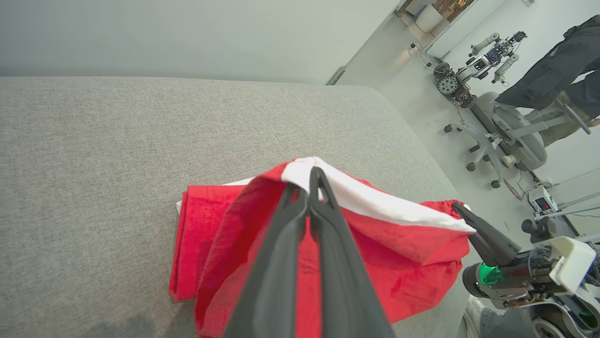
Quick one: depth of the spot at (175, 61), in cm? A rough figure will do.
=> 49 centimetres.
